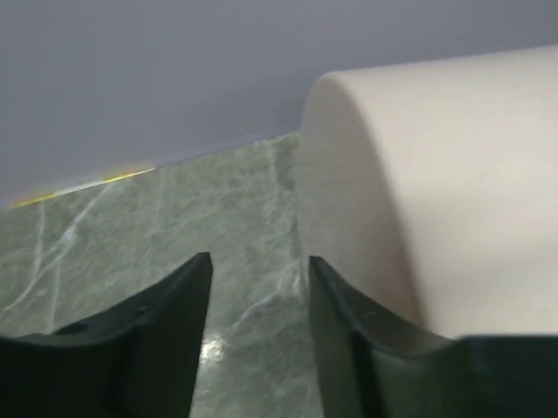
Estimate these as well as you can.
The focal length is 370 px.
the spot at (67, 159) depth estimate - 33 cm
the spot at (458, 262)-the spot at (238, 378) closer to camera - the spot at (458, 262)
distance camera to the spot at (525, 19) - 36 cm
viewer distance to the spot at (325, 372) - 10 cm
the spot at (188, 63) or the spot at (115, 191) in front - the spot at (188, 63)
